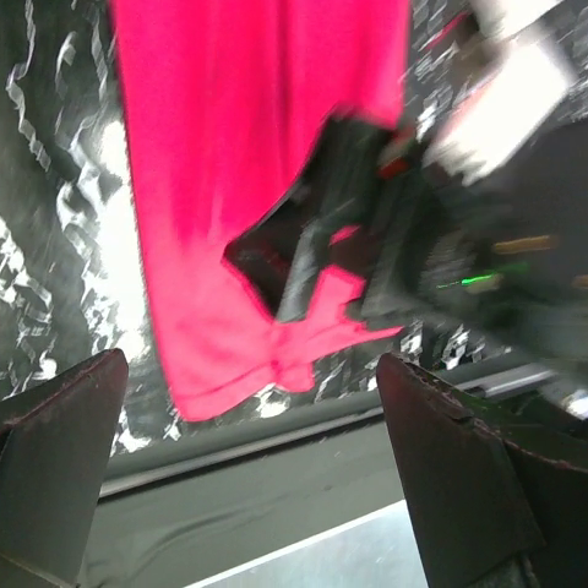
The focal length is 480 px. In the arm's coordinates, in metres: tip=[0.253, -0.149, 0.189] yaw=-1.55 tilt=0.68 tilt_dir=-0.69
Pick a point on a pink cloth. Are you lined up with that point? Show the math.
Pink cloth: at (233, 85)
Where the gripper would land if lowered straight down: (122, 235)
Offset right in the picture ≈ 0.074 m
Offset up in the picture ≈ 0.087 m
Picture right, in the arm's axes = (cos(yaw), sin(yaw)) = (cos(-1.55), sin(-1.55)) = (0.021, -1.000)
Picture up, in the arm's axes = (-sin(yaw), cos(yaw)) = (1.000, 0.021)
Move = offset right × picture right + offset up × picture up = 0.074 × (0.021, -1.000) + 0.087 × (1.000, 0.021) = (0.089, -0.072) m
New position = tip + move = (0.253, -0.149) + (0.089, -0.072) = (0.342, -0.221) m
Distance to move = √(0.089² + (-0.072)²) = 0.114 m
Lined up (within 0.02 m)? 0.114 ≥ 0.02, so no
